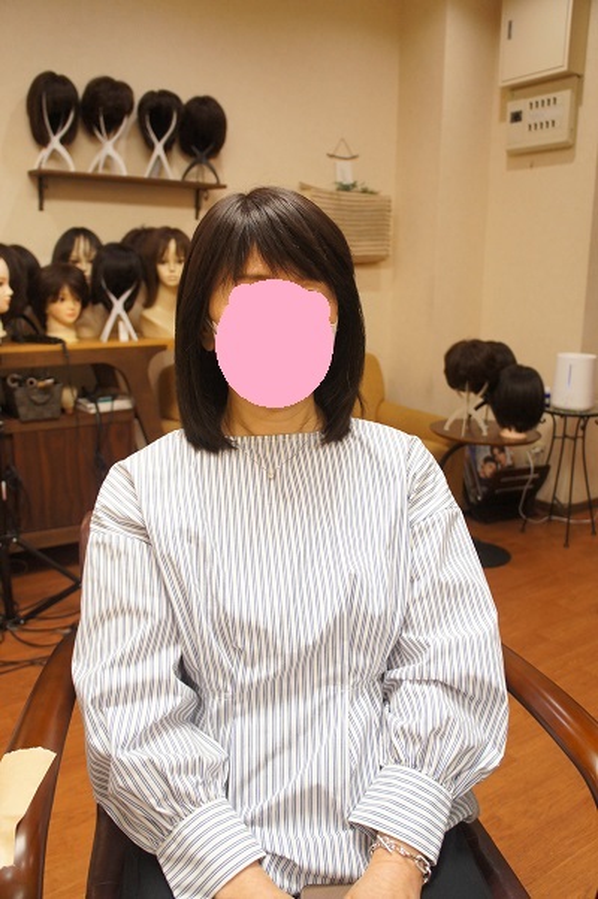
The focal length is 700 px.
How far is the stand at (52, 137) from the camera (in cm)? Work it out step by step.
Edge pixels: (43, 95), (40, 169)
True span ≈ 31.2 cm
Apparent span = √((43 − 40)² + (169 − 95)²) = 74 px
Depth = focal length × true span / apparent span = 700 × 31.2 / 74 = 295.1 cm
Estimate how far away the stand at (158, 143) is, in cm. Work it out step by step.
Edge pixels: (174, 111), (173, 178)
True span ≈ 30.9 cm
Apparent span = √((174 − 173)² + (178 − 111)²) = 67 px
Depth = focal length × true span / apparent span = 700 × 30.9 / 67 = 322.8 cm
